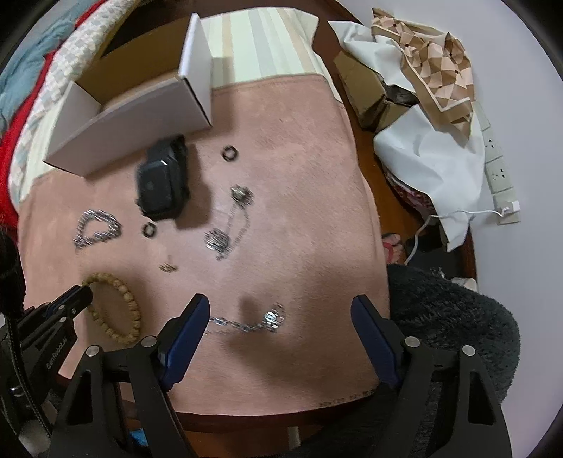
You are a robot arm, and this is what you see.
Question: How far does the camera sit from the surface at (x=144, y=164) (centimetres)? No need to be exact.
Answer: Looking through the camera, the surface at (x=144, y=164) is about 12 centimetres away.

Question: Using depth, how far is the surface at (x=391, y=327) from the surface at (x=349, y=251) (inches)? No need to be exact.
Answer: Measured point to point, the surface at (x=391, y=327) and the surface at (x=349, y=251) are 4 inches apart.

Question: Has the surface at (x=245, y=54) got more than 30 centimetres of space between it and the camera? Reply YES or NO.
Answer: NO

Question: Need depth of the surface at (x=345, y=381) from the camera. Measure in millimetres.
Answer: The estimated depth of the surface at (x=345, y=381) from the camera is 156 millimetres.

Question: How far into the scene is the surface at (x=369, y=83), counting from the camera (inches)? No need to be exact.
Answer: In camera coordinates, the surface at (x=369, y=83) has a depth of 18 inches.

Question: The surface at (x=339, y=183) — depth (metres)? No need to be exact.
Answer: Along the camera's viewing axis, the surface at (x=339, y=183) is 0.17 metres out.

